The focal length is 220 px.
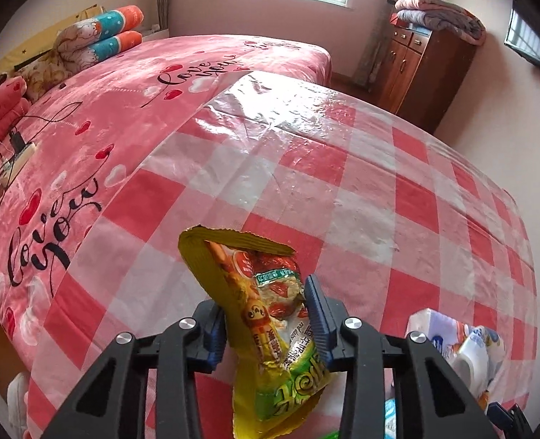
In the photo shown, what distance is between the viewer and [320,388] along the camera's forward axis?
0.080 meters

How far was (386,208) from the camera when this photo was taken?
6.98 inches

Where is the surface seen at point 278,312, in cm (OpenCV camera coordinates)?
(0.4, 4.4, 9.9)

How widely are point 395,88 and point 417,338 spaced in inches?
64.92

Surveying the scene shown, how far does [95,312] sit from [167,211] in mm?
94

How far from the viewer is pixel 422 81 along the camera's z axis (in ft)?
2.852

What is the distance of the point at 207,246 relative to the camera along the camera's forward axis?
0.289 ft

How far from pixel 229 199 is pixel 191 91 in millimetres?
456

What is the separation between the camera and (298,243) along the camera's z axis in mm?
151

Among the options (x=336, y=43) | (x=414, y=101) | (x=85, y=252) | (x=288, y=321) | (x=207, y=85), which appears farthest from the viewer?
(x=336, y=43)

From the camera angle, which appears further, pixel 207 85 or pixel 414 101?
pixel 414 101

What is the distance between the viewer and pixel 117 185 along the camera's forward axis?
28.6cm

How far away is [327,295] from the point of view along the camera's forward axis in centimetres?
13.3

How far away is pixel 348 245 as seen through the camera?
0.153m

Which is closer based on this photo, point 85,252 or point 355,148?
point 85,252

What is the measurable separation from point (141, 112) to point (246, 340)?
0.533 meters

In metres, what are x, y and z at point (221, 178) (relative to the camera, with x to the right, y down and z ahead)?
(-0.040, -0.033, 0.174)

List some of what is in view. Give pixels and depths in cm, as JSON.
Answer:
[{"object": "crinkly yellow foil snack wrapper", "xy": [263, 326], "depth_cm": 8.4}]
